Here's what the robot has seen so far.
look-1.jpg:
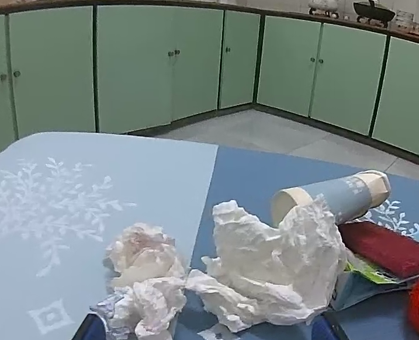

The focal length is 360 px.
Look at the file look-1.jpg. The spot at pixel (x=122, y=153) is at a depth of 0.42 meters.
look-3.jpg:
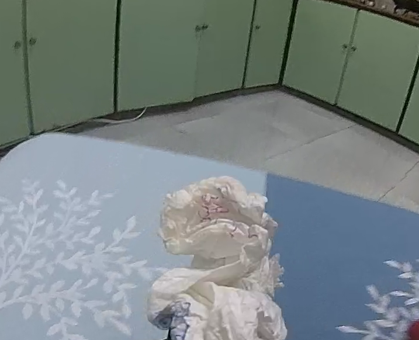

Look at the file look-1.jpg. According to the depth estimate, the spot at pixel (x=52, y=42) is 1.38 meters from the camera.
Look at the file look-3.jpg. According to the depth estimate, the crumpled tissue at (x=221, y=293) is 0.09 meters from the camera.
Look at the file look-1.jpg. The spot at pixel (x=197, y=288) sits 0.19 meters from the camera.
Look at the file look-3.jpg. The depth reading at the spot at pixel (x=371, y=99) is 2.04 meters.
